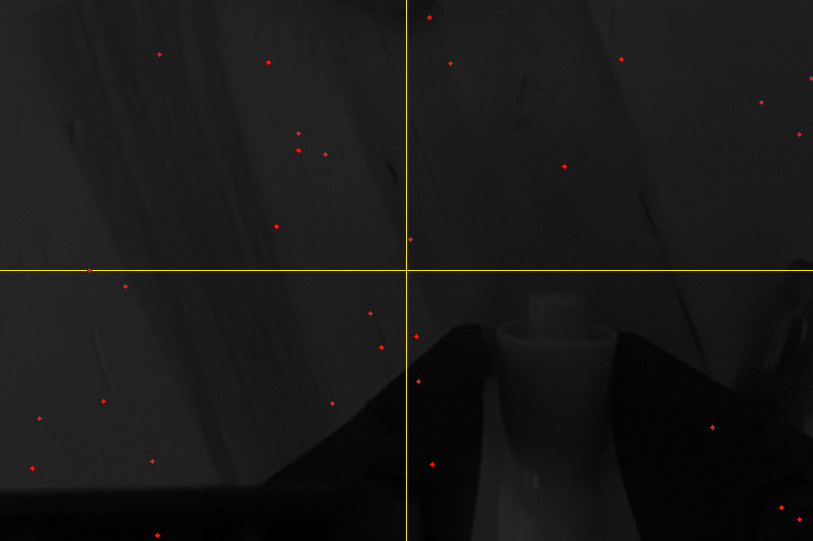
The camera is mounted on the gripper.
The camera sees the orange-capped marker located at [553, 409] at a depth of 97 mm.
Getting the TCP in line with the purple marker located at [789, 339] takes 39 mm right and 4 mm up.
